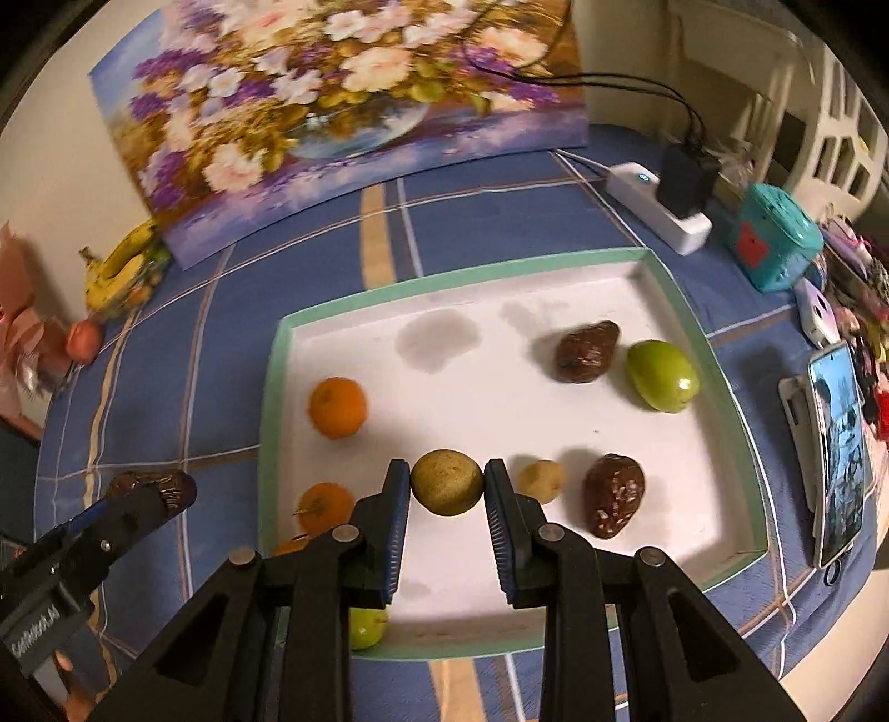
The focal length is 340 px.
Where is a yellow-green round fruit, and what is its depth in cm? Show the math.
Pixel: (448, 482)
Edges: (447, 449), (447, 516)
Size in pixels = 516 - 449 = 67 px
Real size ~ 2.4 cm
Depth = focal length * real size / size in pixels = 340 * 2.4 / 67 = 12.2 cm
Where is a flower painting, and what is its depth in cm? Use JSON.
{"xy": [334, 111], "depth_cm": 27.3}
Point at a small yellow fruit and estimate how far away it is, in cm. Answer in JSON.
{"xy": [539, 481], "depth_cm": 16.3}
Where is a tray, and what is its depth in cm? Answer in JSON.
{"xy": [500, 295], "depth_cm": 24.2}
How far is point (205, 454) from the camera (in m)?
0.23
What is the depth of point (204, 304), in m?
0.31
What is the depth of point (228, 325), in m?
0.29
